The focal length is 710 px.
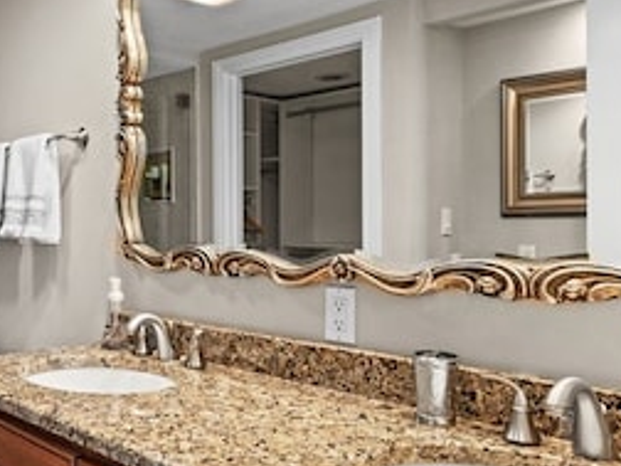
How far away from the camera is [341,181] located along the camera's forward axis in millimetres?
1586

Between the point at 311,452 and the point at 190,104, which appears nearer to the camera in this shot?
the point at 311,452

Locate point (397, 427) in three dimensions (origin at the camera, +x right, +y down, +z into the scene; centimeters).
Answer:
(14, 34, 131)

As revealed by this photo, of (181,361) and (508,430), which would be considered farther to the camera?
(181,361)

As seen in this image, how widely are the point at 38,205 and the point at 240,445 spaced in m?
1.34

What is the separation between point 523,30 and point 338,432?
0.77 metres

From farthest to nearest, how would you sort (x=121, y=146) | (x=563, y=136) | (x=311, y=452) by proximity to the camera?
(x=121, y=146)
(x=563, y=136)
(x=311, y=452)

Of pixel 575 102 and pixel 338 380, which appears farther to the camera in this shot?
pixel 338 380

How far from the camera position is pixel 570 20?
1.33 meters

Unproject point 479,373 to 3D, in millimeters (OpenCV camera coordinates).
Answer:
(279, 248, 1364)

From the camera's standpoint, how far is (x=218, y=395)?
58.3 inches

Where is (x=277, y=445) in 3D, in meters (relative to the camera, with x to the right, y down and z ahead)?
(-0.06, 0.34, 1.15)

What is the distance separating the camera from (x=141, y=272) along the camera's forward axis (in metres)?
2.01

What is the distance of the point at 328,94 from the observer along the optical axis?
161 cm

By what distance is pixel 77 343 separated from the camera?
2.15 m

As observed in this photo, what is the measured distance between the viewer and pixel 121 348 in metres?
1.96

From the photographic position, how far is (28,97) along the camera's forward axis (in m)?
2.36

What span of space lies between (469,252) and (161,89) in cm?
99

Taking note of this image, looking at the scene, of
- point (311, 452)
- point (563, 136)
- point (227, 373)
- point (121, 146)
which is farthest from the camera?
point (121, 146)

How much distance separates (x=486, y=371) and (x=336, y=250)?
1.27 feet

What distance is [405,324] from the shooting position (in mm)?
1500

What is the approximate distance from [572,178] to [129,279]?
3.99 feet

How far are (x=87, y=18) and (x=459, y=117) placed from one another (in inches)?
50.8
